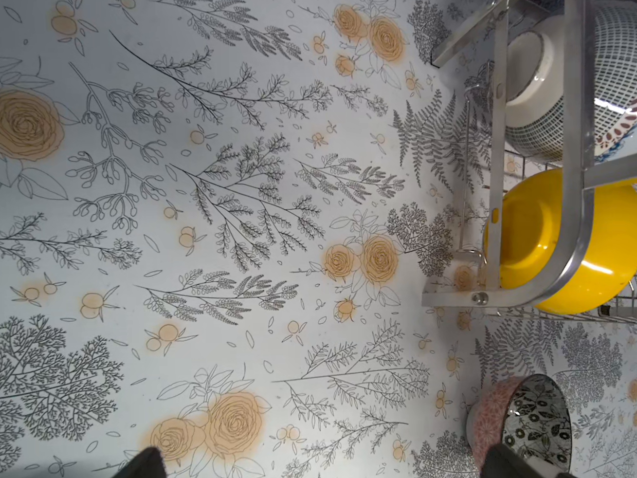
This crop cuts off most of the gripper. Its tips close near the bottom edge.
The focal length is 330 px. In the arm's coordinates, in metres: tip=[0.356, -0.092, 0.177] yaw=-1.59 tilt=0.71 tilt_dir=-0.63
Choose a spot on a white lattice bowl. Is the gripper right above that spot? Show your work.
White lattice bowl: pixel (628, 24)
Spot straight below the gripper: (222, 368)
Offset right in the picture ≈ 0.236 m
Offset up in the picture ≈ 0.221 m
Picture right, in the arm's axes = (cos(yaw), sin(yaw)) = (cos(-1.59), sin(-1.59)) = (-0.019, -1.000)
Picture up, in the arm's axes = (-sin(yaw), cos(yaw)) = (1.000, -0.019)
Move = offset right × picture right + offset up × picture up = 0.236 × (-0.019, -1.000) + 0.221 × (1.000, -0.019) = (0.217, -0.240) m
New position = tip + move = (0.356, -0.092) + (0.217, -0.240) = (0.573, -0.332) m
Distance to move = √(0.217² + (-0.240)²) = 0.324 m
Lined up (within 0.02 m)? 0.324 ≥ 0.02, so no
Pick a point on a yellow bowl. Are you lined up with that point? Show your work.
Yellow bowl: pixel (615, 255)
Spot straight below the gripper: (222, 368)
Offset right in the picture ≈ 0.227 m
Offset up in the picture ≈ 0.073 m
Picture right, in the arm's axes = (cos(yaw), sin(yaw)) = (cos(-1.59), sin(-1.59)) = (-0.019, -1.000)
Picture up, in the arm's axes = (-sin(yaw), cos(yaw)) = (1.000, -0.019)
Move = offset right × picture right + offset up × picture up = 0.227 × (-0.019, -1.000) + 0.073 × (1.000, -0.019) = (0.069, -0.228) m
New position = tip + move = (0.356, -0.092) + (0.069, -0.228) = (0.425, -0.320) m
Distance to move = √(0.069² + (-0.228)²) = 0.238 m
Lined up (within 0.02 m)? 0.238 ≥ 0.02, so no
